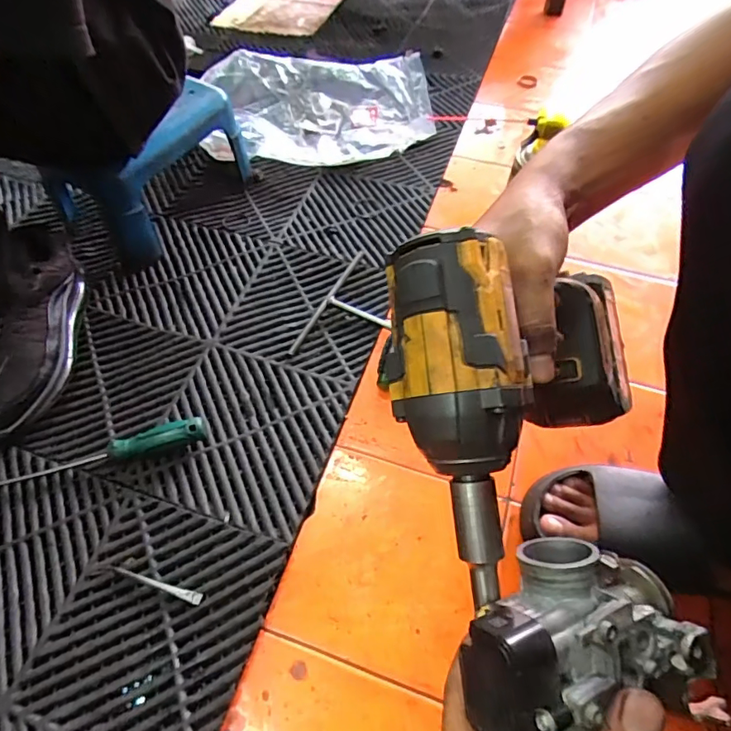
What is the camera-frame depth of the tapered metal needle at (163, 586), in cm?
47.5
